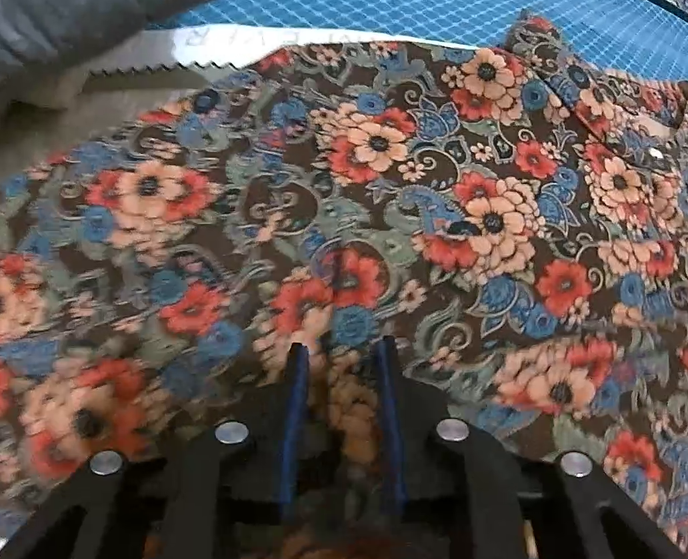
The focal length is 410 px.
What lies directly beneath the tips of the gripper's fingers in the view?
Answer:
Floral-patterned fabric
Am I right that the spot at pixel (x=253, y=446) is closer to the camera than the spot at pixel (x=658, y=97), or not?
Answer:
Yes
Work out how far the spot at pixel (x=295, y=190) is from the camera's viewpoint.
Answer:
0.152m
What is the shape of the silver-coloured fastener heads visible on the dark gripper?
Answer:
The fastener heads are round.
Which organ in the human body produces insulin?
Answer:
The pancreas
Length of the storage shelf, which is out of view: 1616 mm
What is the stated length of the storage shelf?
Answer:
1616 mm
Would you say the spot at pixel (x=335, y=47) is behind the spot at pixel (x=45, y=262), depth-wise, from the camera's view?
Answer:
Yes
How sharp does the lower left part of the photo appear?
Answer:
Somewhat blurry
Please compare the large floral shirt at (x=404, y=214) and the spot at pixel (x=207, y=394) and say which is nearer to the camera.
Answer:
The spot at pixel (x=207, y=394)
